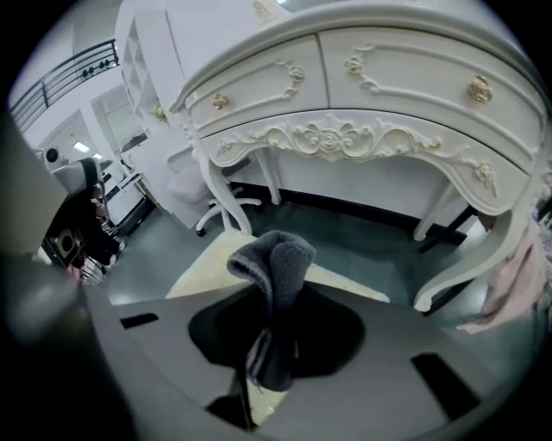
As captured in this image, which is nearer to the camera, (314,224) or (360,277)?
(360,277)

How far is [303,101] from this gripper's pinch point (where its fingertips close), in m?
0.251

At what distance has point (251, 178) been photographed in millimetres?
1031

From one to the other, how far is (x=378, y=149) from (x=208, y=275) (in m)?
0.352

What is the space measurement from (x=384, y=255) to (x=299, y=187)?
25.21 inches

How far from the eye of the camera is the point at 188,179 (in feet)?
2.020

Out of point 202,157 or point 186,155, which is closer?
point 202,157

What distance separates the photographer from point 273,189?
34.11 inches

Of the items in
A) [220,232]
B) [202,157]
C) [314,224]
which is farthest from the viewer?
[220,232]

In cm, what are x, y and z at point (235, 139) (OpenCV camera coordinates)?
(-10.2, -18.0, 26.8)

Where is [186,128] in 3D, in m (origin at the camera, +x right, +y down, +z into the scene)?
(-0.316, -0.300, 0.335)

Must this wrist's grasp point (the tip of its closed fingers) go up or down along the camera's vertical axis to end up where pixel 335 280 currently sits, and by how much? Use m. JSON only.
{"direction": "down", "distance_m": 0.039}

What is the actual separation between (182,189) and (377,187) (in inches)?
39.00

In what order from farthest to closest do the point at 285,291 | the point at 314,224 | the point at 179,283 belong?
1. the point at 314,224
2. the point at 179,283
3. the point at 285,291

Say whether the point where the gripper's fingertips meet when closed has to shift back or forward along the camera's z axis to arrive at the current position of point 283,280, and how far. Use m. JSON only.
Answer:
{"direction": "back", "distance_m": 0.019}

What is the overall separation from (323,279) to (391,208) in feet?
2.311

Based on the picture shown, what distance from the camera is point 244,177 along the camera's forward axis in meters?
1.066

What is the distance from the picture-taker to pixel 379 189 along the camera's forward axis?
1.853 feet

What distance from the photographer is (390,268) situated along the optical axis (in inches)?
19.82

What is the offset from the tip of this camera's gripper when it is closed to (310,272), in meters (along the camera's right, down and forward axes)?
(0.052, 0.030, 0.076)

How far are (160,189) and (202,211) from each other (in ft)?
1.296

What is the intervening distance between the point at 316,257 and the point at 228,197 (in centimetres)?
53.3

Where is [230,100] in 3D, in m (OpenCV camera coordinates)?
(-0.099, -0.236, 0.200)

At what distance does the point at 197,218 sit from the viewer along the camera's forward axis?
1035 millimetres

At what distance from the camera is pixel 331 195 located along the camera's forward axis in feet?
2.489

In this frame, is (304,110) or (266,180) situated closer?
(304,110)

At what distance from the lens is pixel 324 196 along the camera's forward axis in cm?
78.9
